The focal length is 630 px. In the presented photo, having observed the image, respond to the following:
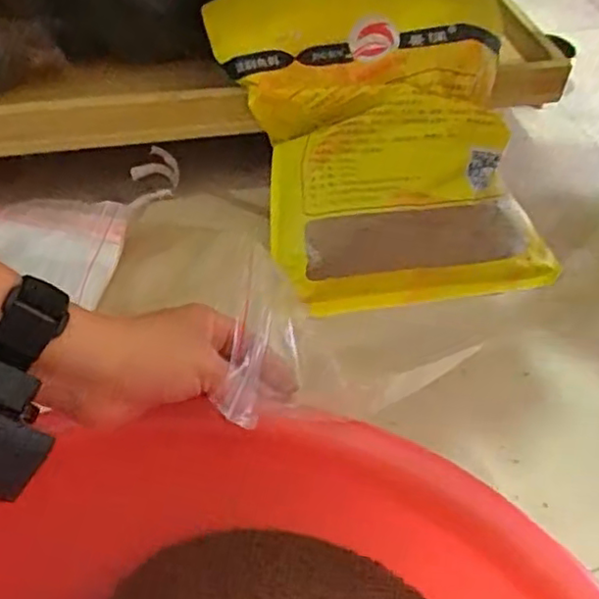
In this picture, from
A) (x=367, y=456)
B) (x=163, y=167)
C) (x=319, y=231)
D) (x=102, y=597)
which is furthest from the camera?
(x=163, y=167)

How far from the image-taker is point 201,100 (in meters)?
0.676

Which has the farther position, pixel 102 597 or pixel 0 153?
pixel 0 153

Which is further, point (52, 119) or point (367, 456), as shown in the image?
point (52, 119)

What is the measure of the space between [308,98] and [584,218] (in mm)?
400

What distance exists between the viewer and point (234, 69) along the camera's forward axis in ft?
2.159

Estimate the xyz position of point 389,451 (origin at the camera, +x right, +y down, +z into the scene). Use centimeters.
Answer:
(5.4, 9.1, 37.7)

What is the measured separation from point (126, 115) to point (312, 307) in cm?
28.2

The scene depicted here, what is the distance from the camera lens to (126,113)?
667 mm

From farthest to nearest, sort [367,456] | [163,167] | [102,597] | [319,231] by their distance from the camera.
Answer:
[163,167] → [319,231] → [102,597] → [367,456]

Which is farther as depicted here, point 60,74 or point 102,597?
point 60,74

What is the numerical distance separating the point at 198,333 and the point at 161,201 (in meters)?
0.459

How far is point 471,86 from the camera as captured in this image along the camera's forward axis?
0.671m

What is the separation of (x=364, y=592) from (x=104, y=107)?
0.524 m

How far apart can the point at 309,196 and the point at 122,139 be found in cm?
21.2

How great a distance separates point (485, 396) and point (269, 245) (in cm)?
27.8

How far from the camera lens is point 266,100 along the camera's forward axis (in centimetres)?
66.9

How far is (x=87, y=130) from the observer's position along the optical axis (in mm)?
668

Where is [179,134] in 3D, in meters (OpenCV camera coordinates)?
(-0.132, -0.182, 0.697)

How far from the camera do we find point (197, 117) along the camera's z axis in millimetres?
680

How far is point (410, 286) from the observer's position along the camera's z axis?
2.219 ft

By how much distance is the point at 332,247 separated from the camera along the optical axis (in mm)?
652

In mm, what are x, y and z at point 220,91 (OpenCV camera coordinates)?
(-85, -223, 674)
